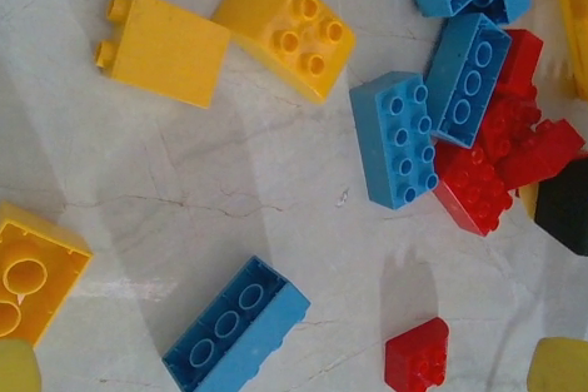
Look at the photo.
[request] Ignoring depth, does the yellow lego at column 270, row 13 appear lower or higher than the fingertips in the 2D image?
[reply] Higher.
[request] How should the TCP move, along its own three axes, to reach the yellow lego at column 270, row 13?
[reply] Left: 0.4 cm, up: 4.6 cm, forward: 13.1 cm.
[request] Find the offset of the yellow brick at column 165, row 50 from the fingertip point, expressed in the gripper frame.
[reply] Left: 4.1 cm, up: 3.7 cm, forward: 10.9 cm.
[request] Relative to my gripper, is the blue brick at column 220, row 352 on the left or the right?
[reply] Left.
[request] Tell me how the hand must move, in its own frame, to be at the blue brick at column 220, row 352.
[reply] Left: 2.6 cm, down: 9.0 cm, forward: 9.2 cm.
